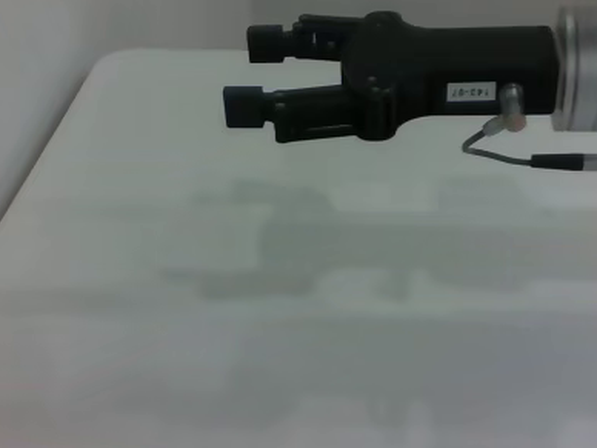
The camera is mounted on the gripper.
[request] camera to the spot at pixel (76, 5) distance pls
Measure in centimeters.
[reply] The spot at pixel (76, 5) sits about 74.2cm away.
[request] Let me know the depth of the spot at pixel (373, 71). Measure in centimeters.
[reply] I'd say 44.6cm.
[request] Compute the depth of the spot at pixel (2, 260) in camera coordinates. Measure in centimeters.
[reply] 60.1cm, roughly.
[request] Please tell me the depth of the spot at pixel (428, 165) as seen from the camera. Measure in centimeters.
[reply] That's 65.9cm.
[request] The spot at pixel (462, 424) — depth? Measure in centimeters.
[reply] Depth: 49.3cm.
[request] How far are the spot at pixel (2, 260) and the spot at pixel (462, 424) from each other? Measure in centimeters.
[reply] Roughly 30.7cm.
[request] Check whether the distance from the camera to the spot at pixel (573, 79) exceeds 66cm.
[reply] no
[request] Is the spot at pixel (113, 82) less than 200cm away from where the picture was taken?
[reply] yes
